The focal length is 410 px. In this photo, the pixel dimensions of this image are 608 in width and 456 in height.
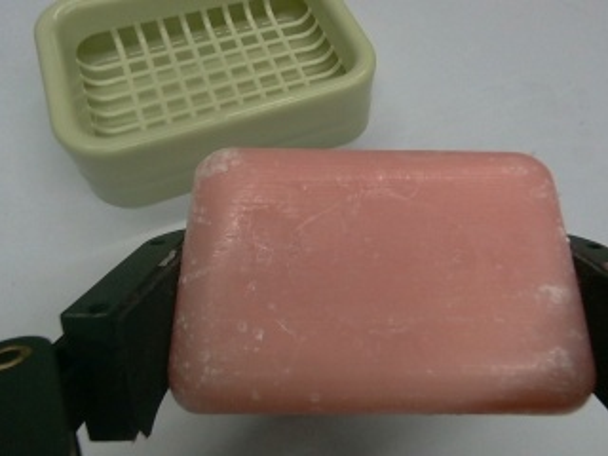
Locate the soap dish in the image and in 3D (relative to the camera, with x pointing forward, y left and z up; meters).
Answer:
[209,90], at (0.170, 0.038, 0.056)

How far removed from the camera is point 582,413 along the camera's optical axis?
13.4 centimetres

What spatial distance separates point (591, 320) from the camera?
2.85 inches

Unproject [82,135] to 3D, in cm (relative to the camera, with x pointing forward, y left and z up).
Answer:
(14.2, 7.4, 3.1)

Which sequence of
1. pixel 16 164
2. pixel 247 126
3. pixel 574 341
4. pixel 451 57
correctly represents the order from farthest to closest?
pixel 451 57 → pixel 16 164 → pixel 247 126 → pixel 574 341

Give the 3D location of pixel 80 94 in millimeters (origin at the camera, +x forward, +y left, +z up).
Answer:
(159, 84, 50)

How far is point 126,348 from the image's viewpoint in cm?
6.5

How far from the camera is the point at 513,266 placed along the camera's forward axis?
0.071 meters

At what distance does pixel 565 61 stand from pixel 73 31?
233mm

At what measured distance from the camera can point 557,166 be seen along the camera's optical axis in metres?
0.178

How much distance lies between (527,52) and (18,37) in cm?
25.4

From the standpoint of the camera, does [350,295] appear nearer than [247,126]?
Yes

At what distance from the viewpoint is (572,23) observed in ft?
0.722

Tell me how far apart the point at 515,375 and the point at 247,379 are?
0.143 feet

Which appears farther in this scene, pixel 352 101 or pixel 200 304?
pixel 352 101

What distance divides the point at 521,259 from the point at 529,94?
0.529ft

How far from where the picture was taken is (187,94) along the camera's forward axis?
0.169 m

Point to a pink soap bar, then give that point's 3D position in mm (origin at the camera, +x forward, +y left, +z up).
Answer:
(380,285), at (71, -13, -10)

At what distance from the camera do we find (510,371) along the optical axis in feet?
0.214
